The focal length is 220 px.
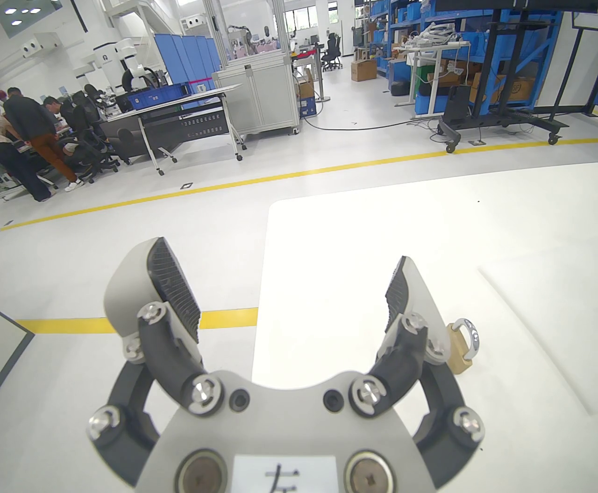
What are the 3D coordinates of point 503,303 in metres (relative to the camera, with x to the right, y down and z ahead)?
(0.275, 0.073, 0.273)

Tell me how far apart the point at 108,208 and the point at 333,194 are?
293.3 cm

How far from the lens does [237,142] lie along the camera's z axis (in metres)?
3.215

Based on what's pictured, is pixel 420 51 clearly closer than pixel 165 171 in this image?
Yes

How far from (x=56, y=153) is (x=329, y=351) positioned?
489.0cm

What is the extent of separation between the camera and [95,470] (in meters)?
0.802

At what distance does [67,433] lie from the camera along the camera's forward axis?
897 mm

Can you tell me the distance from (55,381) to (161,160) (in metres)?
3.059

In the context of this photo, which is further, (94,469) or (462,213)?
(94,469)

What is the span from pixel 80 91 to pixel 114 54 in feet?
2.787

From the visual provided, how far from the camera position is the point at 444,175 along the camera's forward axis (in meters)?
1.725

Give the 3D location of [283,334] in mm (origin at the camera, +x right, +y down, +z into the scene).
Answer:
(-10, 116, 296)

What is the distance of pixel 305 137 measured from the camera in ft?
9.464

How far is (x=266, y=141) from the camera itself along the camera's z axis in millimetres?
3039

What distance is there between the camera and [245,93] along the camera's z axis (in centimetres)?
277.3

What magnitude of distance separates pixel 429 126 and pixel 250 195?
86.11 inches

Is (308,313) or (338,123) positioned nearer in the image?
(308,313)

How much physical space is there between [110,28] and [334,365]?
28.316 feet

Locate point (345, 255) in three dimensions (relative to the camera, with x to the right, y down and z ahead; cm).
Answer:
(9.1, 1.3, 37.3)

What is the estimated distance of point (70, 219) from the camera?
8.063 ft

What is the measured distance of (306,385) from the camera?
250 millimetres

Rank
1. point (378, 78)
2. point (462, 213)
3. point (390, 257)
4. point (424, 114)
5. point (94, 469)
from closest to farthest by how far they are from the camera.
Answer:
point (390, 257)
point (462, 213)
point (94, 469)
point (424, 114)
point (378, 78)

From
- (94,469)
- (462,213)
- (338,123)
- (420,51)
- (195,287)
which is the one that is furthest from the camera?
(338,123)
